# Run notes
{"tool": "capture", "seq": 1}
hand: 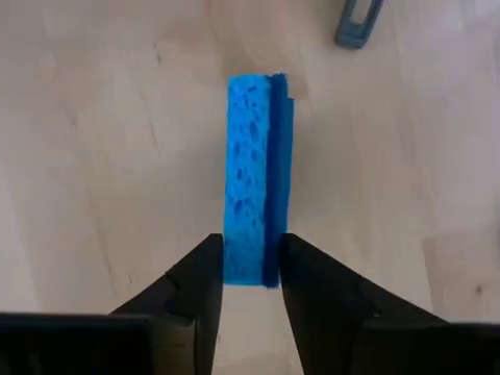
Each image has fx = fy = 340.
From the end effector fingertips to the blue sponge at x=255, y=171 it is 2.8 centimeters.
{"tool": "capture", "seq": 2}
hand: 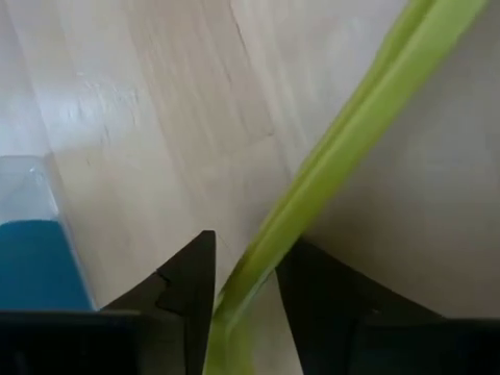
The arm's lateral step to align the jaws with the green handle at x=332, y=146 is 2.0 centimeters to the right.
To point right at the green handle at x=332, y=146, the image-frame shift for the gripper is up.
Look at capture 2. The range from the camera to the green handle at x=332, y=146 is 8.3 centimeters.
